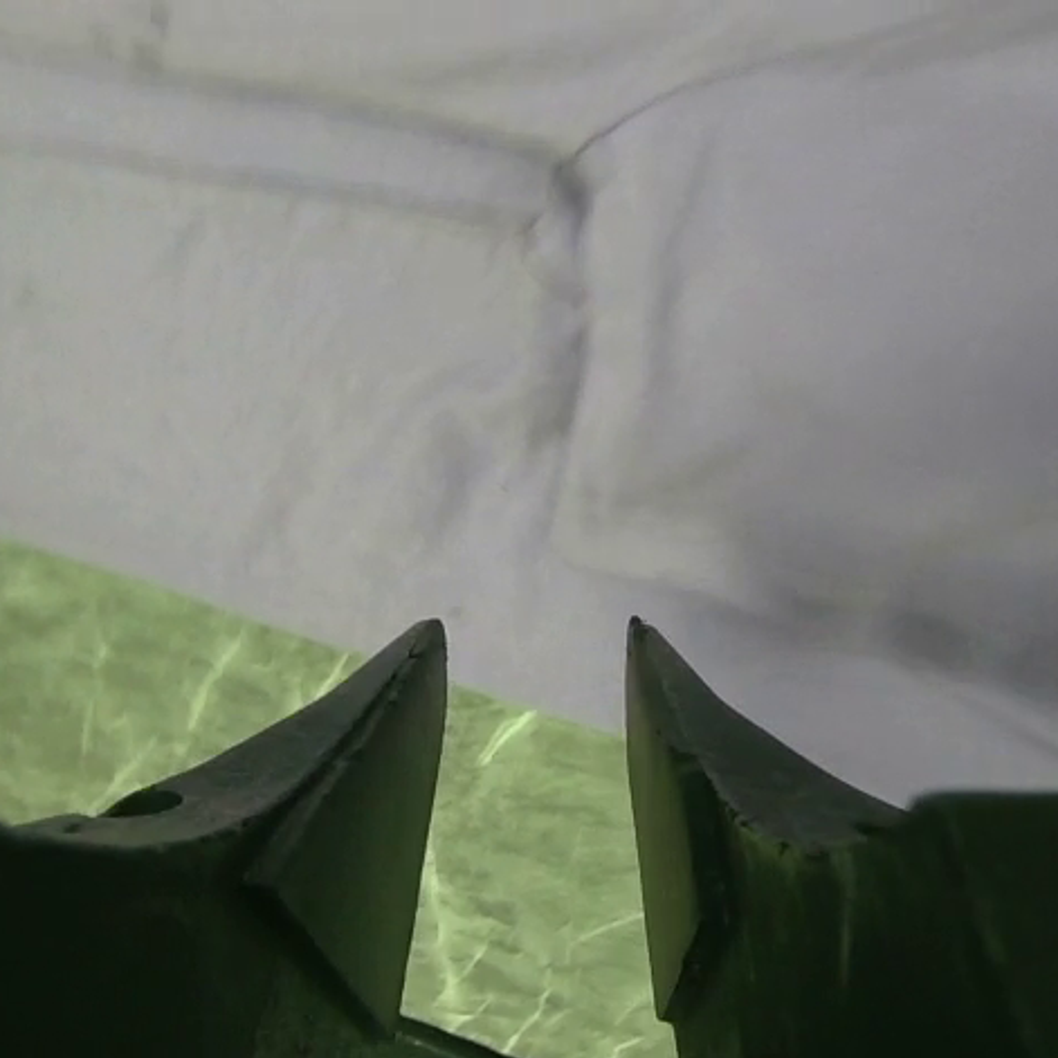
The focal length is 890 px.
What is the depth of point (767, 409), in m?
0.197
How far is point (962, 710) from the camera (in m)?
0.204
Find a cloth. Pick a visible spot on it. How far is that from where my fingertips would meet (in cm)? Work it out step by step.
Where the fingertips would meet: at (531, 644), depth ≈ 14.9 cm
Cloth: at (922, 403), depth ≈ 18.7 cm
Forward = object depth − fingertip depth = 18.7 − 14.9 = 3.8 cm
Right of the fingertips ≈ 8.2 cm
Down from the fingertips ≈ -4.6 cm
Total distance = √(forward² + right² + down²) = √(3.8² + 8.2² + (-4.6)²) = 10.1 cm
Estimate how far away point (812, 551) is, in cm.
20.4
